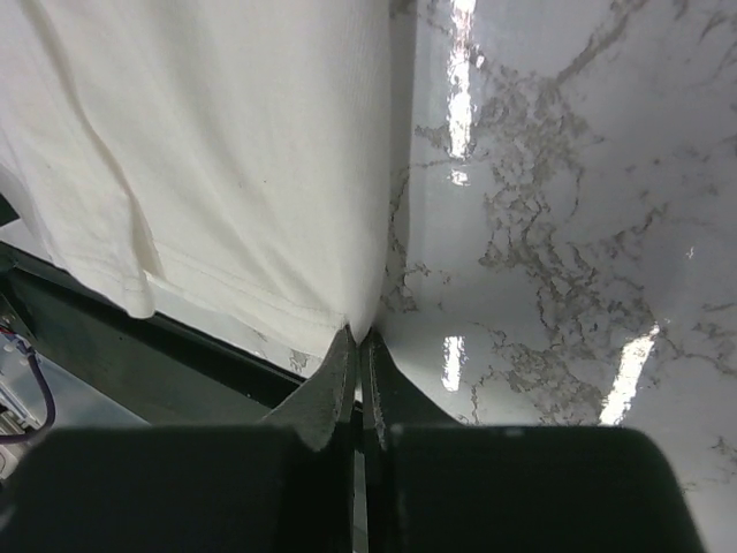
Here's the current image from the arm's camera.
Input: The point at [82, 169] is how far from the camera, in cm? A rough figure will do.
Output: The depth is 17 centimetres.
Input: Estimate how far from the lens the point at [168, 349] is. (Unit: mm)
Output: Depth: 263 millimetres.
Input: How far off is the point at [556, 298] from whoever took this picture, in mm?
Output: The depth is 105 millimetres.
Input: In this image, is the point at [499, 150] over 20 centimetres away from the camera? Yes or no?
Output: no
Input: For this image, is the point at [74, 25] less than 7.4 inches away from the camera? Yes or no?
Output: yes
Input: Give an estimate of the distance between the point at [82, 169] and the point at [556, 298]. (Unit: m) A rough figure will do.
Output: Close to 0.17 metres.
